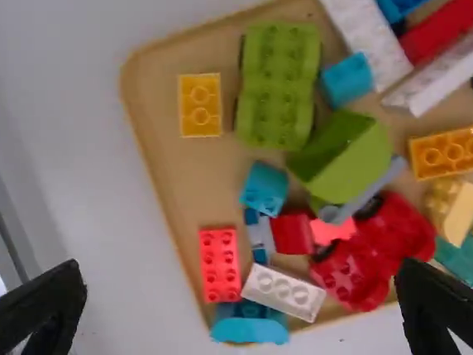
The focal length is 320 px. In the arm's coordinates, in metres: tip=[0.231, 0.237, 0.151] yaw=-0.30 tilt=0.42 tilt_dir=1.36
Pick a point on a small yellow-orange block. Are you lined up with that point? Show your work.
Small yellow-orange block: pixel (200, 105)
Going straight down, the gripper lands at: (249, 198)
Error right in the image: about -0.037 m
Error up in the image: about 0.071 m
Image right, in the arm's axes = (cos(yaw), sin(yaw)) = (cos(-0.30), sin(-0.30)) = (0.955, -0.296)
Image up, in the arm's axes = (-sin(yaw), cos(yaw)) = (0.296, 0.955)
Move = error right * image right + error up * image up = -0.037 * (0.955, -0.296) + 0.071 * (0.296, 0.955) = (-0.014, 0.079) m
Target = tip + move = (0.231, 0.237) + (-0.014, 0.079) = (0.217, 0.316) m
Length of the move = sqrt((-0.014)^2 + 0.079^2) = 0.080 m
Lined up (within 0.02 m)? 0.080 >= 0.02, so no
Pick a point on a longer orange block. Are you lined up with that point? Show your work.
Longer orange block: pixel (454, 151)
Going straight down, the gripper lands at: (249, 198)
Error right in the image: about 0.155 m
Error up in the image: about 0.036 m
Image right, in the arm's axes = (cos(yaw), sin(yaw)) = (cos(-0.30), sin(-0.30)) = (0.955, -0.296)
Image up, in the arm's axes = (-sin(yaw), cos(yaw)) = (0.296, 0.955)
Move = error right * image right + error up * image up = 0.155 * (0.955, -0.296) + 0.036 * (0.296, 0.955) = (0.159, -0.012) m
Target = tip + move = (0.231, 0.237) + (0.159, -0.012) = (0.390, 0.225) m
Length of the move = sqrt(0.159^2 + (-0.012)^2) = 0.159 m
Lined up (within 0.02 m)? 0.159 >= 0.02, so no
